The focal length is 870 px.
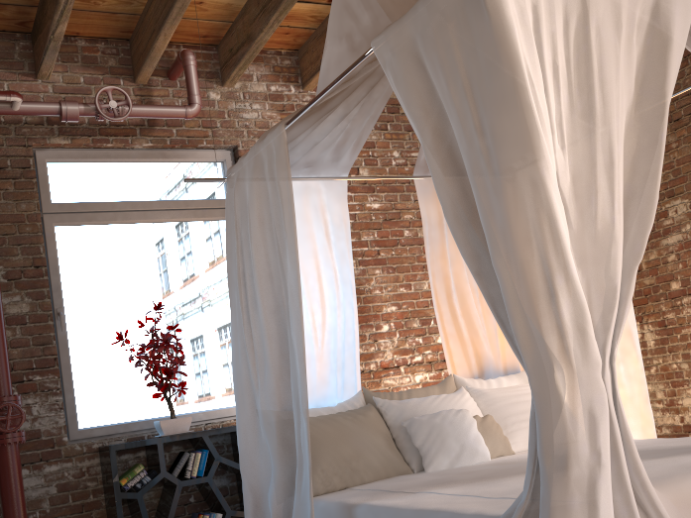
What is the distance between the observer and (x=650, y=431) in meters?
4.47

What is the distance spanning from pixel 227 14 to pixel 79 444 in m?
2.78

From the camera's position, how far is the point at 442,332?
4917mm

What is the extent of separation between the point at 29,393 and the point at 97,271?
2.81 ft

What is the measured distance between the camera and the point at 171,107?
212 inches

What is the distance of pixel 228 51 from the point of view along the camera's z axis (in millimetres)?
5865

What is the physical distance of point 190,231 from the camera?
5.80 meters

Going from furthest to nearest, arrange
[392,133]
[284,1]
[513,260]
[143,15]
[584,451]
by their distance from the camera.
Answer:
1. [392,133]
2. [143,15]
3. [284,1]
4. [513,260]
5. [584,451]

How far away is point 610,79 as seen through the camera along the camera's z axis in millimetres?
2630

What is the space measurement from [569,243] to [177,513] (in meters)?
3.64

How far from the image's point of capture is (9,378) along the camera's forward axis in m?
4.82

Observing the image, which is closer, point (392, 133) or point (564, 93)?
point (564, 93)

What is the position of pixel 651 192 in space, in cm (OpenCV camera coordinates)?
(92, -20, 263)

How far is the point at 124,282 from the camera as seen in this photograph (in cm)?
554

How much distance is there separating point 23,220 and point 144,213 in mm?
735

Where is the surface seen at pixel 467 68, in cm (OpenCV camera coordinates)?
(36, -56, 263)

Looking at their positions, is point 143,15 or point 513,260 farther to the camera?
point 143,15

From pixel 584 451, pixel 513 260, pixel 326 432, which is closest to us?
pixel 584 451

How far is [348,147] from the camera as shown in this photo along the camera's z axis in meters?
4.61

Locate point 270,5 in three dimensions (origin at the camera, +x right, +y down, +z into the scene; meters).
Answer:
(-0.44, -1.46, 5.22)

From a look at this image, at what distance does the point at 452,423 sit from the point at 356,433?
48cm

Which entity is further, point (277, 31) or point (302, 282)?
point (277, 31)

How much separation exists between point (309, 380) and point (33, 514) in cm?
185
